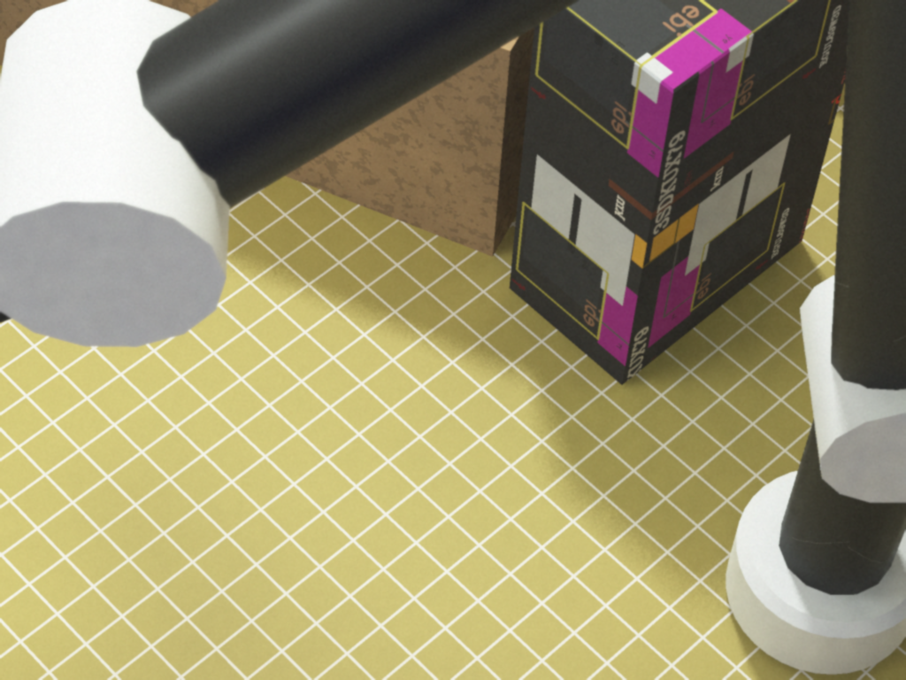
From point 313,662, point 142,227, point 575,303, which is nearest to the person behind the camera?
point 142,227

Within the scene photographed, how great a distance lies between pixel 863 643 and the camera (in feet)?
2.53

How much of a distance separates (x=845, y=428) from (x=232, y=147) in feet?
0.88

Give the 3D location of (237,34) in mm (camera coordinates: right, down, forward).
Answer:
(-45, -64, 469)

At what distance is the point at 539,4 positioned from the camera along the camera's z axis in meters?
0.47

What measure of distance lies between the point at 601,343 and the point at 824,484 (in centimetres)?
14.9

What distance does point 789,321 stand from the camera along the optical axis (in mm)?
881

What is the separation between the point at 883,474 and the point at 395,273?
10.20 inches

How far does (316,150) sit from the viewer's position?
482 millimetres

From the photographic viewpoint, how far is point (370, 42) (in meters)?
0.47

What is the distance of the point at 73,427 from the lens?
841 millimetres

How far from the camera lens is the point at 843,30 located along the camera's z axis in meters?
0.79

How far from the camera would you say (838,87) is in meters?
0.82

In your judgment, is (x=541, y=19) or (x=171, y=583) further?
(x=171, y=583)

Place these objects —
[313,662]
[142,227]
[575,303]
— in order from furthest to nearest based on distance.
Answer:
[575,303] → [313,662] → [142,227]

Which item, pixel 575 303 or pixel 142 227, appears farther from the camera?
pixel 575 303

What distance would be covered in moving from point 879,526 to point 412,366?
0.21m

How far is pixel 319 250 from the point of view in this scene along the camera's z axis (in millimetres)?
893

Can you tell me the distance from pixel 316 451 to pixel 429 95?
0.455 feet

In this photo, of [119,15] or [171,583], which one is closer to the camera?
[119,15]

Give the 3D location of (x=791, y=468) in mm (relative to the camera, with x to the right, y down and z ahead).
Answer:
(127, 48, 842)

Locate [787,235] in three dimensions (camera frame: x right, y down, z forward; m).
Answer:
(0.132, -0.041, 0.887)

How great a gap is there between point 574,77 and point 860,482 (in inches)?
6.73
